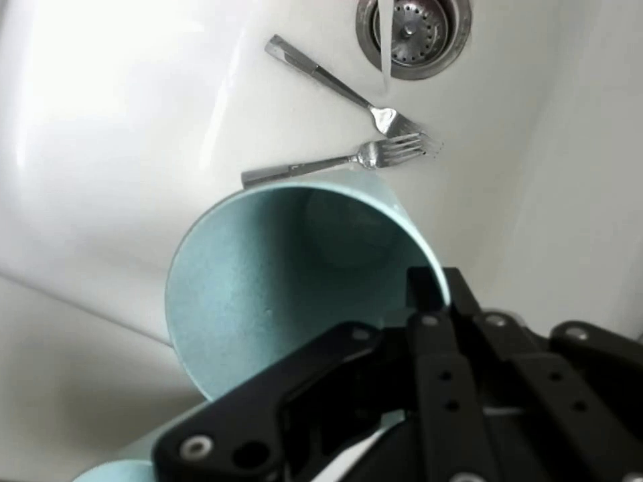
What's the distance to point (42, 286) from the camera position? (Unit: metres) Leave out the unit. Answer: 0.343
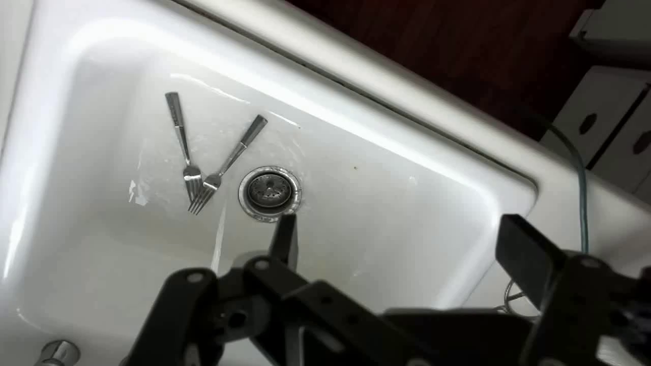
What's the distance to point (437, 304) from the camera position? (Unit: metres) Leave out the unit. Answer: 0.631
